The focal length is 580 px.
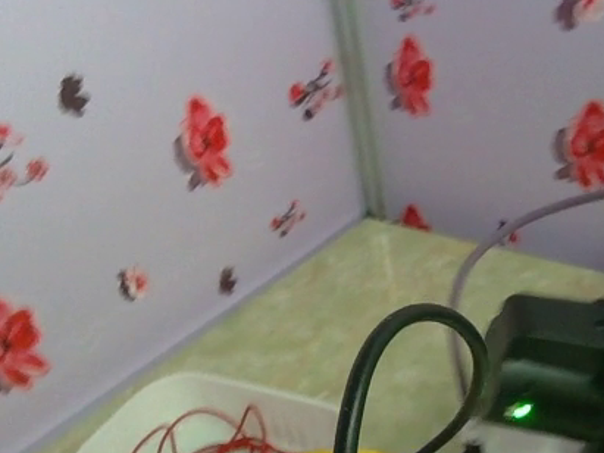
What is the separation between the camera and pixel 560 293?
68.0 centimetres

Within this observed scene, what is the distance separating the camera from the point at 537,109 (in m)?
0.747

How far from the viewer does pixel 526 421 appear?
25.8 centimetres

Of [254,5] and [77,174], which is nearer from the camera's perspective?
[77,174]

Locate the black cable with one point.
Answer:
(365, 368)

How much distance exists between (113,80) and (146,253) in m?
0.208

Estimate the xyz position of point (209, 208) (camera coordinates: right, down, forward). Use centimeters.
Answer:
(-12.4, -2.4, 78.8)

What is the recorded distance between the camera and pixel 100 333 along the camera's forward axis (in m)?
0.707

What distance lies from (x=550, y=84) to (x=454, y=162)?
0.625 feet

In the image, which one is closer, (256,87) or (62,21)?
(62,21)

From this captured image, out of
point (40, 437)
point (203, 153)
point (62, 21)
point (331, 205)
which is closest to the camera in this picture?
point (62, 21)

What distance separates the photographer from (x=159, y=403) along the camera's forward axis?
58.8 cm

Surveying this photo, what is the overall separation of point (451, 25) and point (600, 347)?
631 millimetres

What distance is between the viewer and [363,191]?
1001 millimetres

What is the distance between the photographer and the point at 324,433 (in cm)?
52.3

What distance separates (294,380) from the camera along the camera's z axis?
0.645 m

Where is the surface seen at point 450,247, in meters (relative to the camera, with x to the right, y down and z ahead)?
(0.215, 0.031, 0.826)

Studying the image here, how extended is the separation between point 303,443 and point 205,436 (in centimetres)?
11.1
